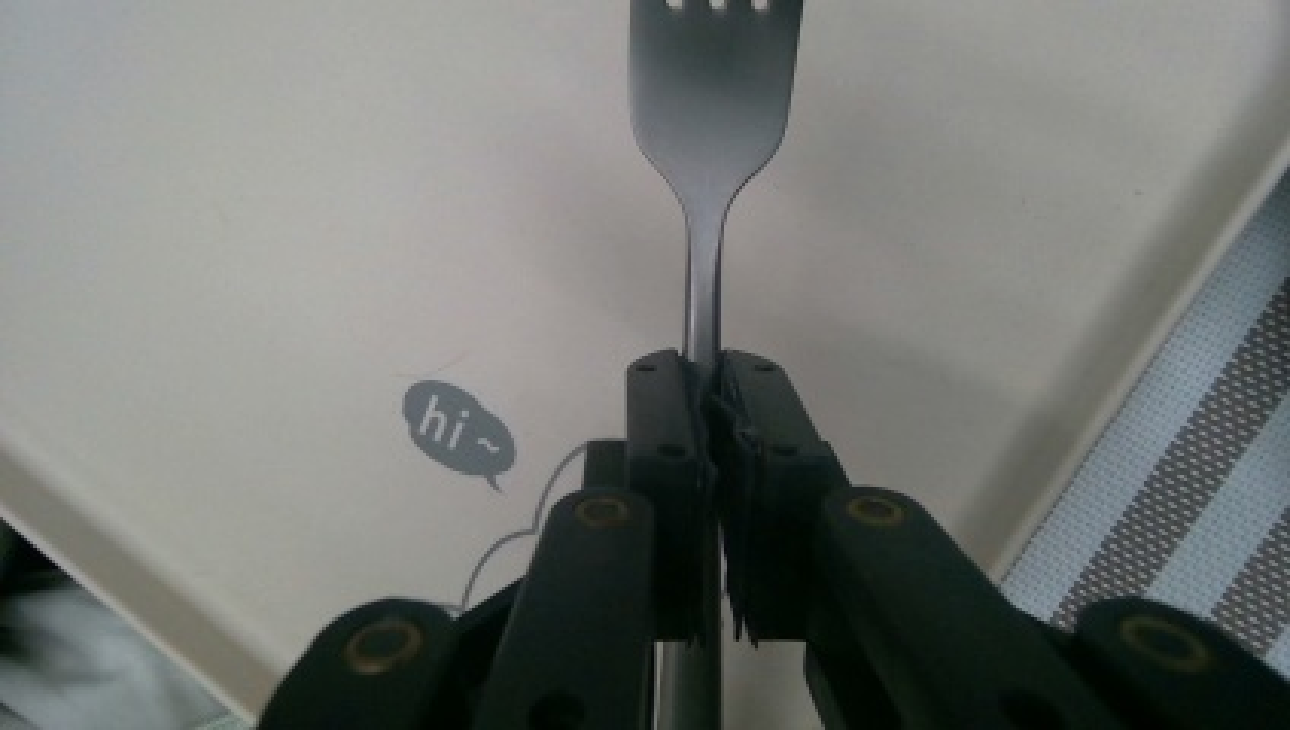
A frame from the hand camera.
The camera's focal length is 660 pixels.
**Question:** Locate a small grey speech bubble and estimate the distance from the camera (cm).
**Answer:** (457, 430), 16.2 centimeters

